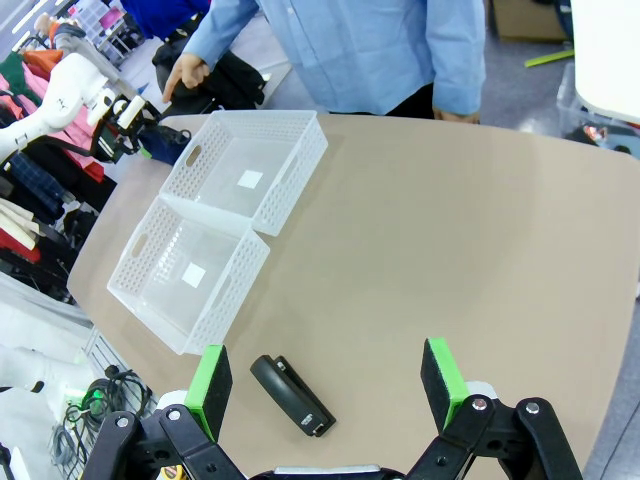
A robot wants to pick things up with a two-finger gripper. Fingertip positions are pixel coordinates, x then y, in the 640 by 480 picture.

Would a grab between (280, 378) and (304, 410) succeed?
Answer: No

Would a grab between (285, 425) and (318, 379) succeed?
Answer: Yes

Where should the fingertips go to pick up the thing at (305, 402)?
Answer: [[278, 409], [306, 378]]

